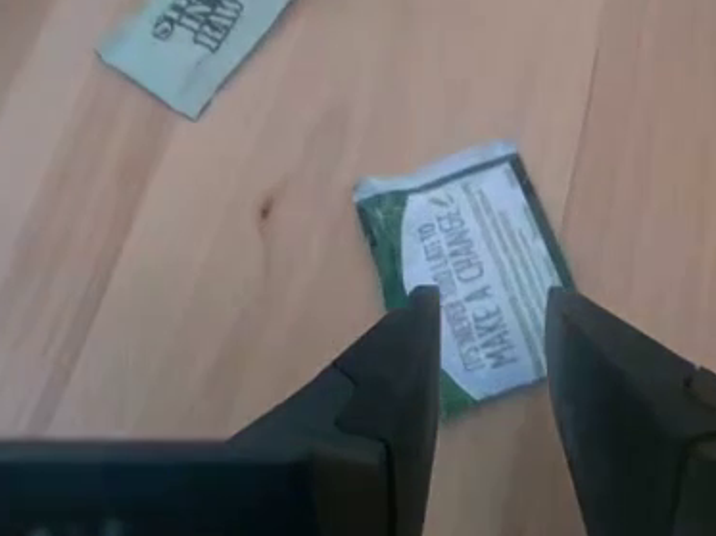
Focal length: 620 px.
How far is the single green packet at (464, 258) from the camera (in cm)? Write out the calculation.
Actual span ≈ 5.0 cm
Endpoints: (427, 167), (519, 389)
Apparent span = √((519 − 427)² + (389 − 167)²) = 240 px
Depth = focal length × actual span / apparent span = 620 × 5.0 / 240 = 12.9 cm
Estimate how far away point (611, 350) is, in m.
0.081
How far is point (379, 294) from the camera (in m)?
0.129
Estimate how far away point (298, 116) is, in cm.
14.5
